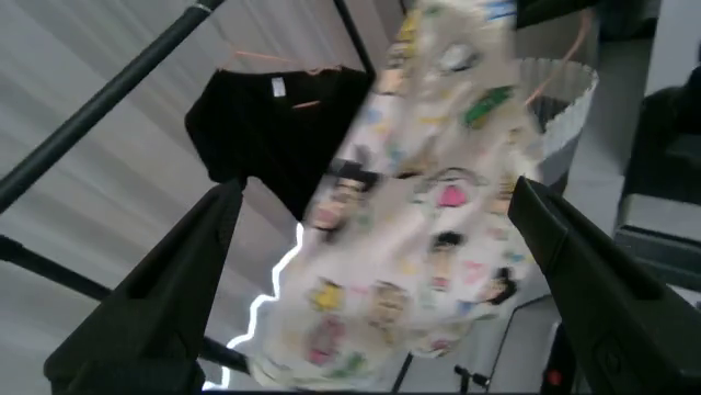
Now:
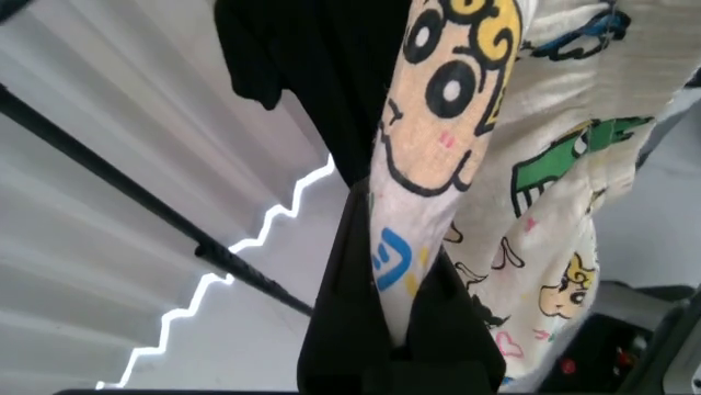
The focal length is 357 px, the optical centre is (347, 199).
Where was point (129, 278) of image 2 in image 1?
out of view
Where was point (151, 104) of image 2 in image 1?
[128, 229]
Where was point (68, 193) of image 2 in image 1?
[55, 332]
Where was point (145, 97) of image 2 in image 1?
[121, 224]
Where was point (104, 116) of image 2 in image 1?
[85, 250]
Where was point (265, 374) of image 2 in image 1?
out of view
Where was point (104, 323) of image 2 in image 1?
out of view
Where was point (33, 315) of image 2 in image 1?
out of view
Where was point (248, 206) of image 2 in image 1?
[232, 304]
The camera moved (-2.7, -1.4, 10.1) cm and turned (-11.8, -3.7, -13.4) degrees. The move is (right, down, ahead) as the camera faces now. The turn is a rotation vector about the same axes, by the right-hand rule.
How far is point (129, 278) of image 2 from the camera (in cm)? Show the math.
Same point in image 1: out of view, so can't triangulate
Depth ≈ 109.9 cm
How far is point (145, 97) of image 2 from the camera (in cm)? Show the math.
Same point in image 1: (121, 224)
Lens distortion: small
With the camera's turn undone = (121, 224) rotated by (11.8, 3.7, 13.4) degrees = (156, 101)
Disparity in x = 156 − 145 = 11 px
Pixels from centre = 156 − 347 = -191 px
Depth = (focal length × move right − pixels from centre × move ahead) ÷ disparity = (357 × (-2.7) − (-191) × 10.1) ÷ 11 = (-963.9 − (-1929.1)) ÷ 11 = 965.2 ÷ 11 = 87.7 cm
